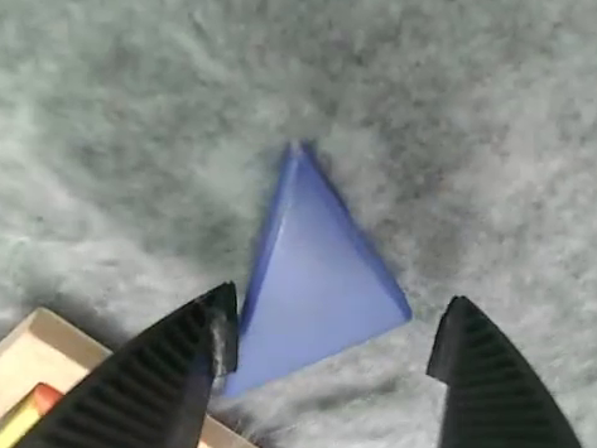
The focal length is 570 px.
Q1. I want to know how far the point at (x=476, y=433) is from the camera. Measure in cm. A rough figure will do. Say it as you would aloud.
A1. nine centimetres

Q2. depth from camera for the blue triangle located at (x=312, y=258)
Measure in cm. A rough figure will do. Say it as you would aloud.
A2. eleven centimetres

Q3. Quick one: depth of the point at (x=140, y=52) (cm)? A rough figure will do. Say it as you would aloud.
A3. ten centimetres

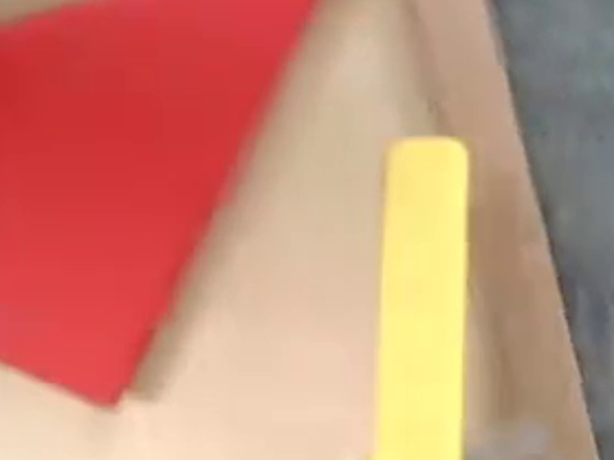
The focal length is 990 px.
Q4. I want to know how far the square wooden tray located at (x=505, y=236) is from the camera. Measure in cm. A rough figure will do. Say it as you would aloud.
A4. thirteen centimetres

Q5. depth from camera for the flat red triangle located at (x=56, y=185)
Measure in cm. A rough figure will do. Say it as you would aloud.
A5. thirteen centimetres

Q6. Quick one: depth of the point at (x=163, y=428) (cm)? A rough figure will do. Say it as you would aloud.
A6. fourteen centimetres

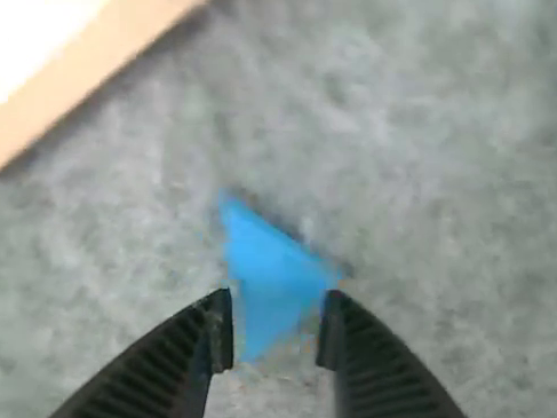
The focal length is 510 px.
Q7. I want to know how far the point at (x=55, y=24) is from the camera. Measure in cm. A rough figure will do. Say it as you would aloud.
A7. ten centimetres

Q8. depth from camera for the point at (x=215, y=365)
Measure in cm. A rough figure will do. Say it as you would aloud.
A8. eleven centimetres

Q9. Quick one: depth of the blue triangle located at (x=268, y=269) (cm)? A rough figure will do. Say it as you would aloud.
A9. twelve centimetres

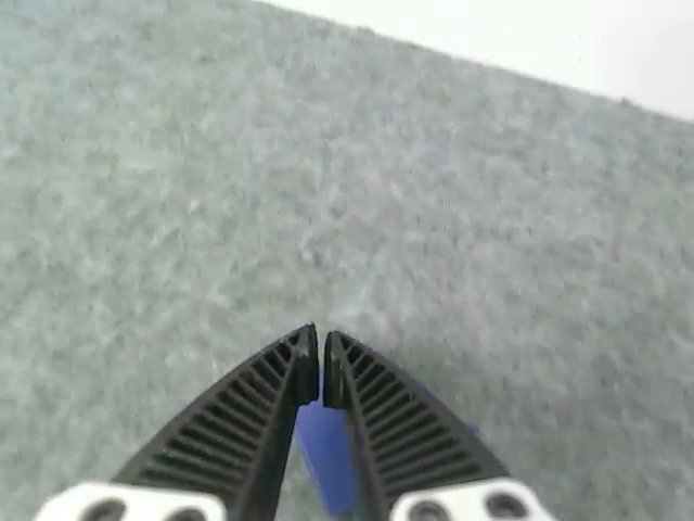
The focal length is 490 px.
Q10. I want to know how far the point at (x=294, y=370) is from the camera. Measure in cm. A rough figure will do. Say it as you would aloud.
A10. eleven centimetres

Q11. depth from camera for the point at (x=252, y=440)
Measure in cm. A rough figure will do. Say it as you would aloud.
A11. nine centimetres

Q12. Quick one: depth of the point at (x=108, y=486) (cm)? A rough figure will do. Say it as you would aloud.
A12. seven centimetres

